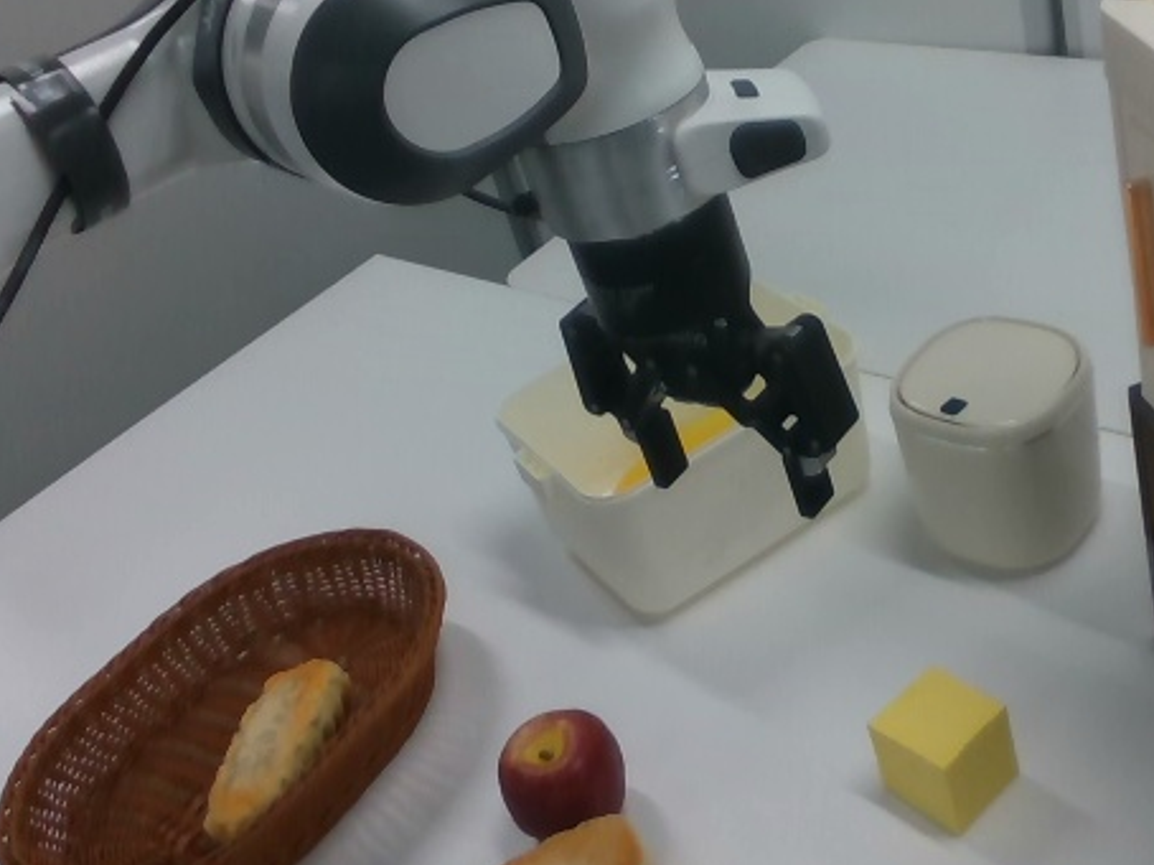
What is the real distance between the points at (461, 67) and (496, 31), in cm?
1.8
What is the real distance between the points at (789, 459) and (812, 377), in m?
0.053
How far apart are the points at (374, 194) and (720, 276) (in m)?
0.167
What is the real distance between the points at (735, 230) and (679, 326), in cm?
5.1
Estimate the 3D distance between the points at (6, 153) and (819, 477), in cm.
36.5
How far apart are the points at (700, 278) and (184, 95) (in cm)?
22.2
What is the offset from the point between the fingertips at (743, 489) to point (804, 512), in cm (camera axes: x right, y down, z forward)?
2.9, 0.7, -3.6
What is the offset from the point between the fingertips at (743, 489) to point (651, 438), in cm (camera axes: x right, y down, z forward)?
-4.6, -2.5, 0.7
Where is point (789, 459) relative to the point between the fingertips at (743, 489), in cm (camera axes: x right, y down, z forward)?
2.2, -1.9, -5.1
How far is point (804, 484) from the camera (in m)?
0.721
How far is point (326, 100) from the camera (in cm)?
53.8
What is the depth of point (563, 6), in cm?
57.8
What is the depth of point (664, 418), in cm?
77.8
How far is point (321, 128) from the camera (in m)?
0.543
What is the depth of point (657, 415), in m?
0.775
